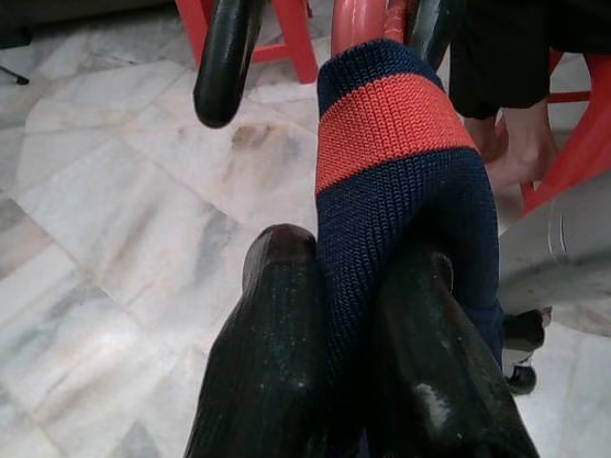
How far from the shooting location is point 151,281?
101.7cm

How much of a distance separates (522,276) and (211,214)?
799 millimetres

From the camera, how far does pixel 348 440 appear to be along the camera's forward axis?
0.069 meters

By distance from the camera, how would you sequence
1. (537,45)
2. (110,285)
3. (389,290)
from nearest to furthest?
(389,290) < (537,45) < (110,285)

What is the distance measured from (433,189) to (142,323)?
1003mm

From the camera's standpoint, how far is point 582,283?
0.365 meters

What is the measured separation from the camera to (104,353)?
95.6 centimetres

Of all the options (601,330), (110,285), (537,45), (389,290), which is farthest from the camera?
(110,285)

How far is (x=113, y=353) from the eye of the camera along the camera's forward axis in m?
0.953

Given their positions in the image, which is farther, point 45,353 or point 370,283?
point 45,353

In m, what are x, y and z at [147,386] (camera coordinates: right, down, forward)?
(-0.323, 0.321, 0.909)

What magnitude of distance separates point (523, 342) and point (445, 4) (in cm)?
47.7

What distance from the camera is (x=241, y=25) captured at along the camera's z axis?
0.144m

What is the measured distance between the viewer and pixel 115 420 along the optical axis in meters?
0.888

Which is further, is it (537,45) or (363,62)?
(537,45)

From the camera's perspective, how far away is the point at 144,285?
3.334ft

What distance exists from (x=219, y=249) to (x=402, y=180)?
0.986 meters

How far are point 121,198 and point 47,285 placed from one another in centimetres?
27.1

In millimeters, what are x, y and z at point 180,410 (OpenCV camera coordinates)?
(-246, 357, 878)

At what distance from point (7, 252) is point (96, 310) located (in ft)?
1.097

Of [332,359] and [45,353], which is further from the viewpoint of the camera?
[45,353]

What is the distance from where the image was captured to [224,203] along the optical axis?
3.560ft

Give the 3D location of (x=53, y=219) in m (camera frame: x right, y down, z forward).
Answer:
(-0.660, -0.026, 1.146)
